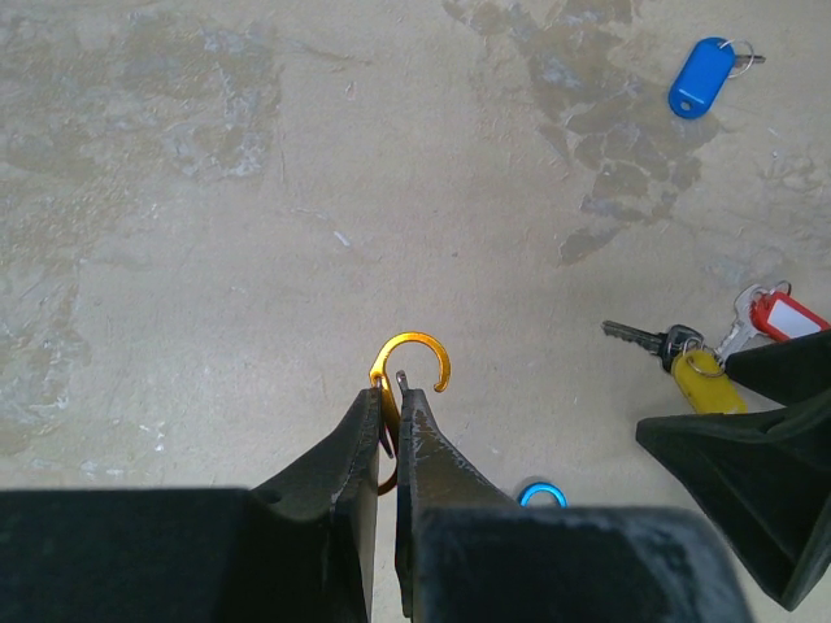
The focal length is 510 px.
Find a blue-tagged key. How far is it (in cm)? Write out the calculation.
Location: (710, 61)
Endpoints: (683, 66), (720, 87)
Size in pixels = √((720 - 683)² + (87 - 66)²) = 43 px
Physical size ≈ 2.2 cm
Depth = focal length · physical size / size in pixels = 510 · 2.2 / 43 = 26.1 cm
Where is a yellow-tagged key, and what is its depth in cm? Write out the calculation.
Location: (703, 382)
Endpoints: (688, 399), (725, 375)
Size in pixels = √((725 - 688)² + (399 - 375)²) = 44 px
Physical size ≈ 2.1 cm
Depth = focal length · physical size / size in pixels = 510 · 2.1 / 44 = 24.3 cm
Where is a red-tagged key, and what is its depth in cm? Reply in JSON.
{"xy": [777, 314], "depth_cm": 25.2}
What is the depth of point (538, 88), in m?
0.254
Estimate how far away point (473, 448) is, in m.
0.234
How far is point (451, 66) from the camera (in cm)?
25.0
